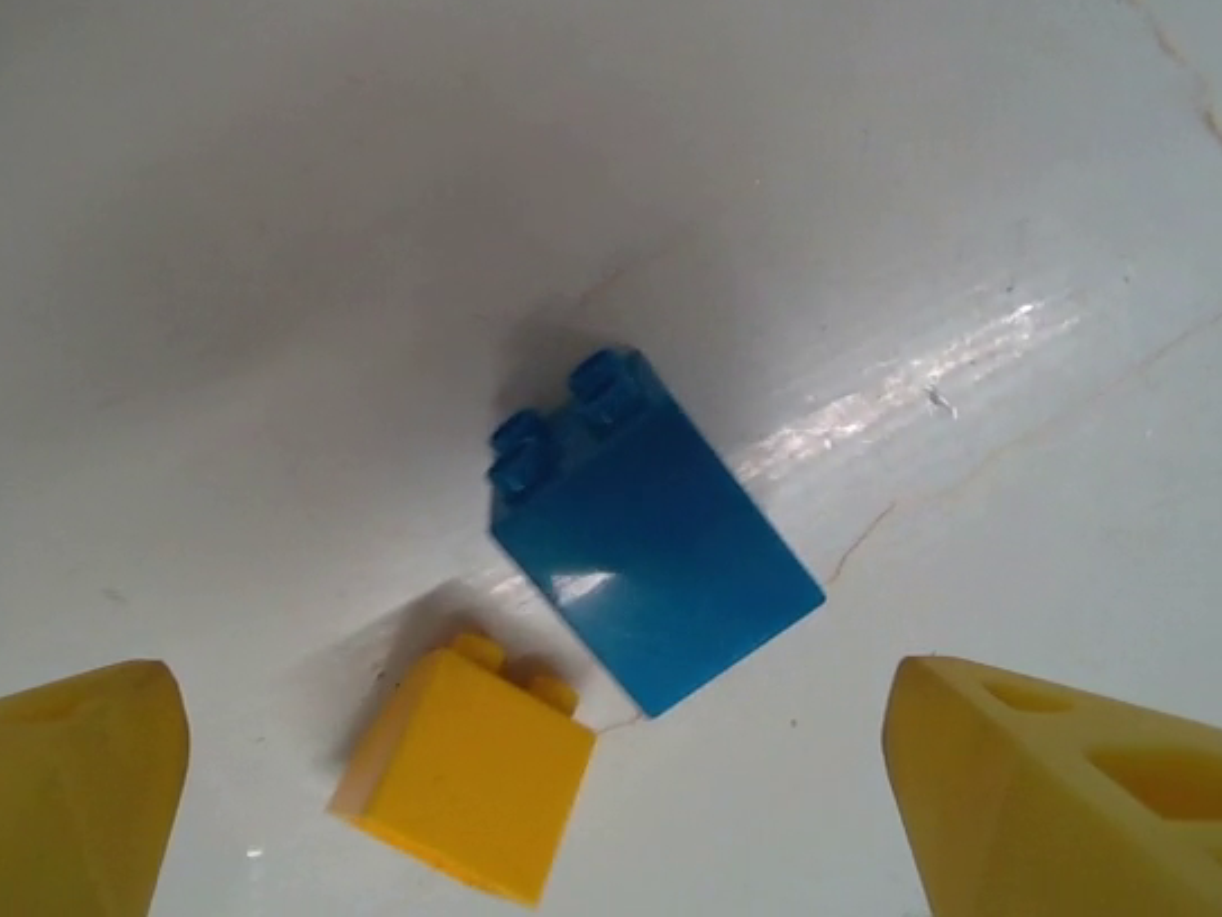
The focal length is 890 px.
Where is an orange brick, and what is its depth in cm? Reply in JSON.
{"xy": [468, 772], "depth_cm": 14.0}
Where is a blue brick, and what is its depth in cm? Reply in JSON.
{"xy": [652, 558], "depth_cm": 12.3}
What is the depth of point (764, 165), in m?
0.141
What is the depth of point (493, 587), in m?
0.158
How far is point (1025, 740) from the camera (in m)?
0.070
